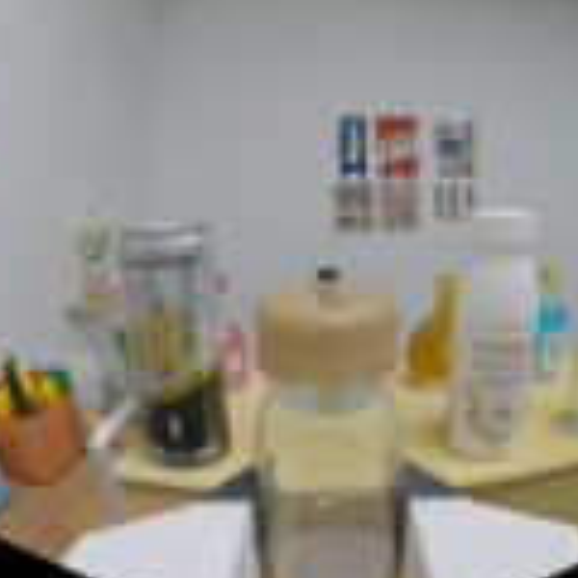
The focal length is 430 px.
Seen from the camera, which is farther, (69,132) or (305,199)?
(305,199)

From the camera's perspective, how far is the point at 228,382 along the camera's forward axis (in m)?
0.342

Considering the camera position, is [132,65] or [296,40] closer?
[132,65]

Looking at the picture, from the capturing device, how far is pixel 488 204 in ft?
6.312

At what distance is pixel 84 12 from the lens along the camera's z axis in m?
1.197

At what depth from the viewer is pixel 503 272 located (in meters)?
0.205

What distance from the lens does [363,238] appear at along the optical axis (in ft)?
6.624

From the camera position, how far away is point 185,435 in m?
0.226

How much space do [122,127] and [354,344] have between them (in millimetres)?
1918

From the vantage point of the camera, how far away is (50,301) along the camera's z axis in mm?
1247

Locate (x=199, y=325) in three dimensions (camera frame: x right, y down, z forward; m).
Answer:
(-0.048, 0.020, 0.221)

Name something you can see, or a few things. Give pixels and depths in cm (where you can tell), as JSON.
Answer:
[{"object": "white bottle", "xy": [488, 329], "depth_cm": 20.9}, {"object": "pale wooden table", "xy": [426, 450], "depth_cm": 24.5}, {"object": "blue-capped bottle", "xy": [551, 320], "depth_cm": 30.3}, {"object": "clear glass jar", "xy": [329, 488]}, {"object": "orange tub", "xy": [31, 431], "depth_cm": 60.3}, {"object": "orange bottle", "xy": [431, 334], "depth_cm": 32.6}]

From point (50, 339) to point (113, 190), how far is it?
73.0 centimetres

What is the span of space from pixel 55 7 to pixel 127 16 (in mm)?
610

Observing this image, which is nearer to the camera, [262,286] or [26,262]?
[26,262]

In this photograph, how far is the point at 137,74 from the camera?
5.756 feet

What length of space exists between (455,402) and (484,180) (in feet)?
6.498

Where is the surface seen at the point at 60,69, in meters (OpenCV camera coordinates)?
(-0.812, -0.735, 1.151)
